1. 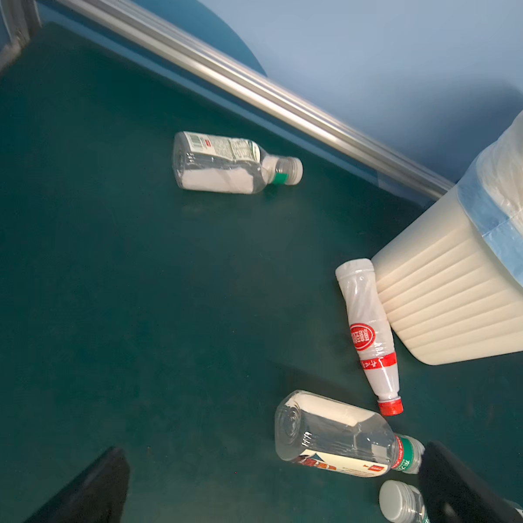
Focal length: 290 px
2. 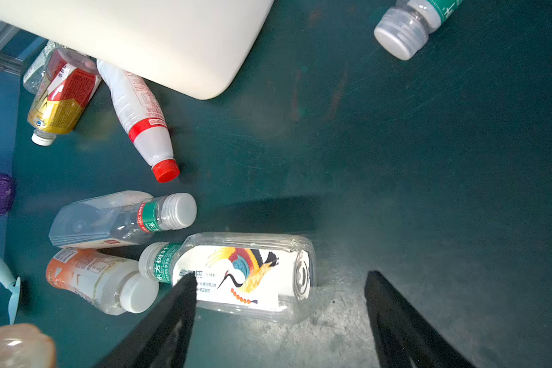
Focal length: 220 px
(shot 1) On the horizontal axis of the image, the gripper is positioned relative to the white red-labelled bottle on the left.
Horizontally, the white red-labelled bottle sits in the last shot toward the left.
